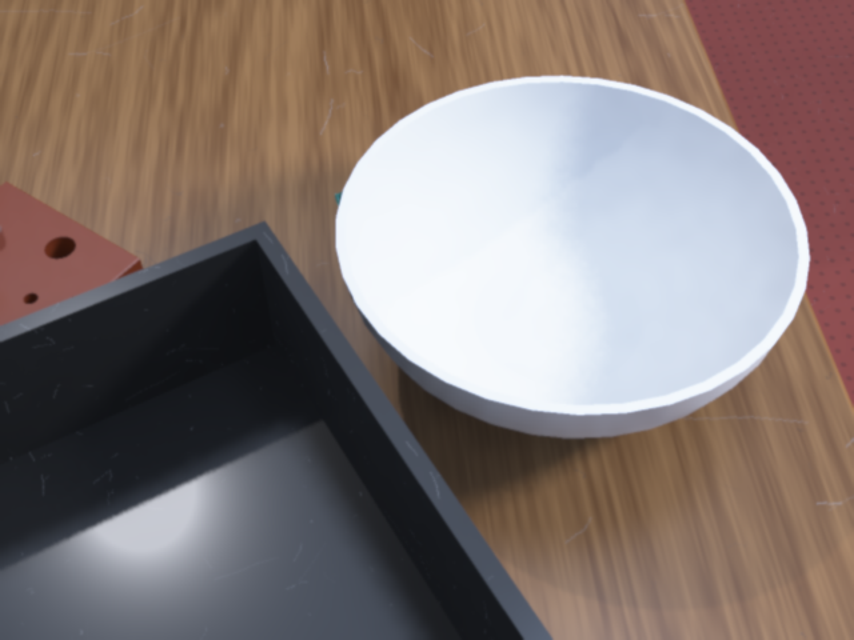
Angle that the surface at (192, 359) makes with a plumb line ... 0 deg
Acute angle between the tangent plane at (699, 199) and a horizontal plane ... 56 deg
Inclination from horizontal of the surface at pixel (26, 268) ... 0 deg
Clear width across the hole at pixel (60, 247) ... 1 centimetre
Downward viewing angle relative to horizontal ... 50 deg
